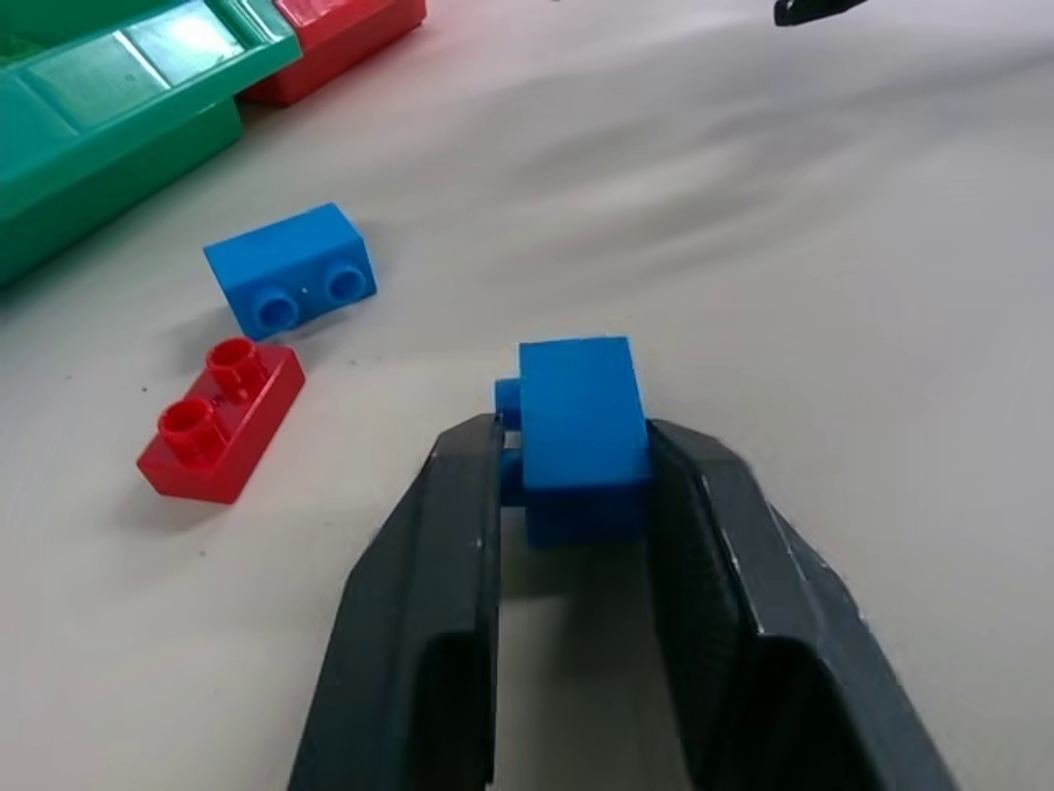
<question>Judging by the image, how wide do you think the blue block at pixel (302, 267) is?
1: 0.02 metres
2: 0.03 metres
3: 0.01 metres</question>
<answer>2</answer>
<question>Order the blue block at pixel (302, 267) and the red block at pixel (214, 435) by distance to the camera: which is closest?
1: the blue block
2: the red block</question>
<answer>2</answer>
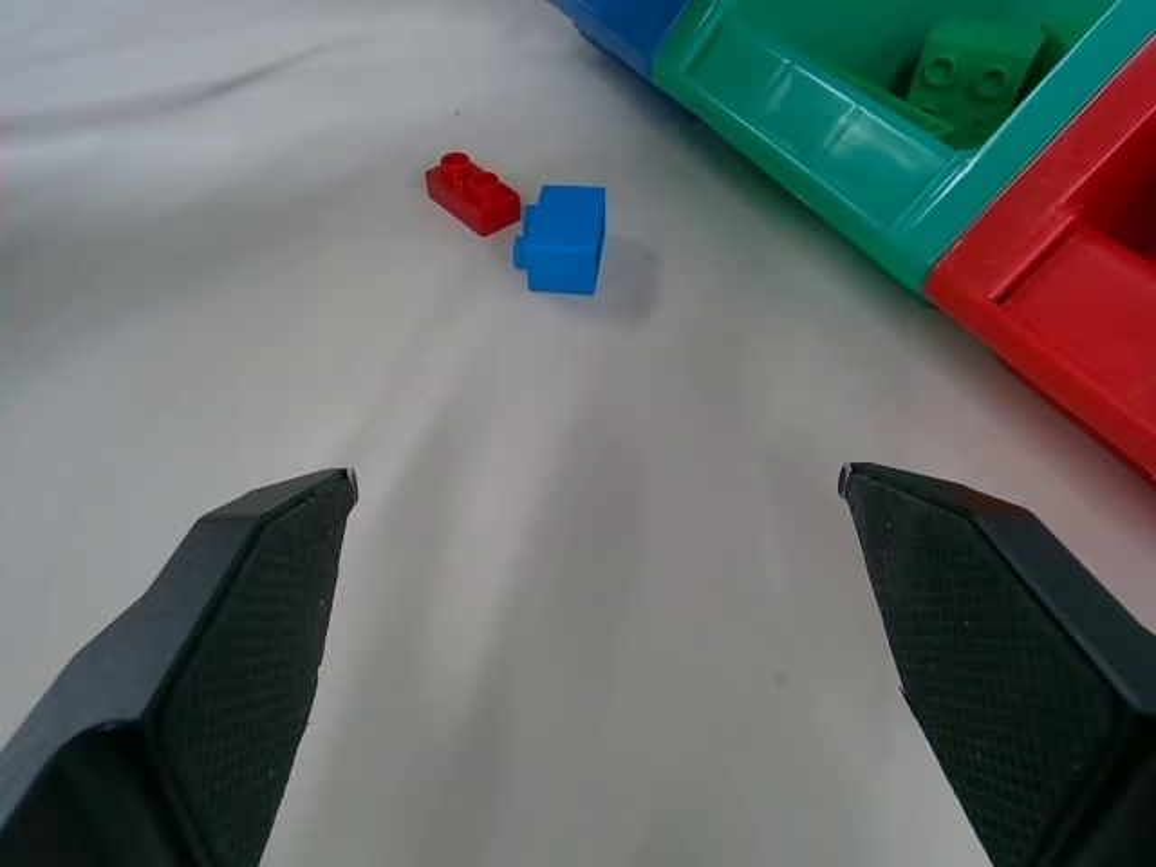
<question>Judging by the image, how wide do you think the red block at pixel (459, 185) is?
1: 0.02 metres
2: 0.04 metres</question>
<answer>1</answer>
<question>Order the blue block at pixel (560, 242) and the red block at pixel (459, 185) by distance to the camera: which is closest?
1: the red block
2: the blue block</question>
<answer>2</answer>
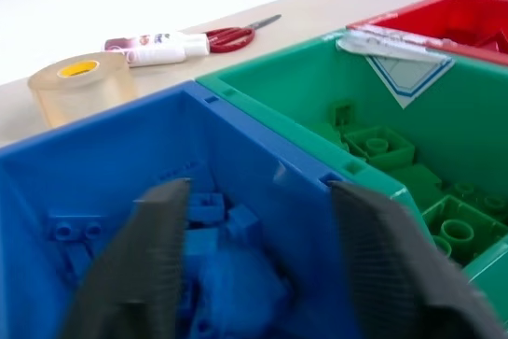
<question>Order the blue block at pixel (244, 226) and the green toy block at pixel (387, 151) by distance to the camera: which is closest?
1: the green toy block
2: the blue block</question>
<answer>2</answer>
